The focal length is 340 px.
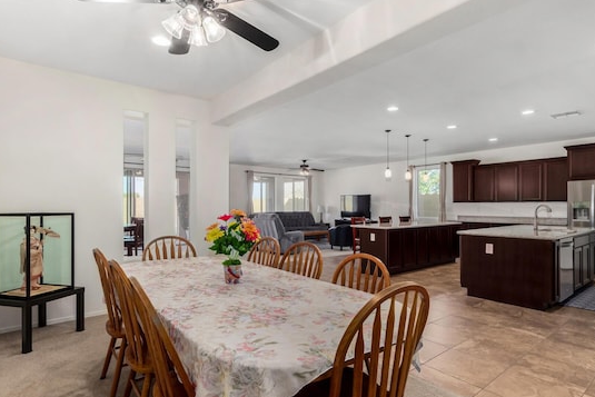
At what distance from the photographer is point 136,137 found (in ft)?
22.8

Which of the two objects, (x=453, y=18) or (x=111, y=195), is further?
(x=111, y=195)

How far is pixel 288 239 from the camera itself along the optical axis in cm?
794

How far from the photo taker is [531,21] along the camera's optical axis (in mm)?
2574

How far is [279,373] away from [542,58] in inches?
147

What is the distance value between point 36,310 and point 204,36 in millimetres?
3276

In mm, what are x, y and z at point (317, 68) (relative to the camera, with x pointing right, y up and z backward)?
(171, 1077, -2842)

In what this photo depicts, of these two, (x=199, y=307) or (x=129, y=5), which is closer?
(x=199, y=307)

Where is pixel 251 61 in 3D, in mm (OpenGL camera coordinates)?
(-436, 1324, -3349)

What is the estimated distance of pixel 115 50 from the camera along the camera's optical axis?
3.12 metres

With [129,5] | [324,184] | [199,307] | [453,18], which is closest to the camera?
[199,307]

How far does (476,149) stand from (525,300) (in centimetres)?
524

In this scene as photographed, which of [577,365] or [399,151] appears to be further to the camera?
[399,151]

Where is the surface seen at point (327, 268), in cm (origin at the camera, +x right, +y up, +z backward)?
(60, -137, -659)

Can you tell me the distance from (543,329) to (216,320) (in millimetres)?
3338

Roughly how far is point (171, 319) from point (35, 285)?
256 cm

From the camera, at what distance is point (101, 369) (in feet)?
8.31

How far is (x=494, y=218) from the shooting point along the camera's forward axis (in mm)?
7998

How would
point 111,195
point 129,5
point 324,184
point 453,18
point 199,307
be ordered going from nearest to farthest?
1. point 199,307
2. point 453,18
3. point 129,5
4. point 111,195
5. point 324,184

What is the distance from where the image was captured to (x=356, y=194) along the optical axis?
11.8m

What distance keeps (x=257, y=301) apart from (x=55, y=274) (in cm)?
292

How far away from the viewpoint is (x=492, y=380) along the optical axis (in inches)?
89.8

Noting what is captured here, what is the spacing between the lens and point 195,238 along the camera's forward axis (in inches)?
174
